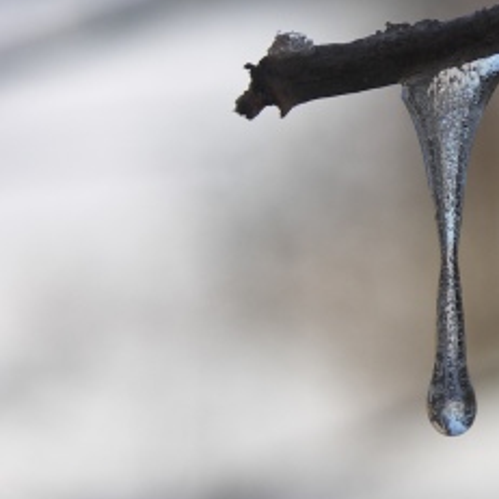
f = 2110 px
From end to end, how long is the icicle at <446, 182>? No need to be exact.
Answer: approximately 0.04 m
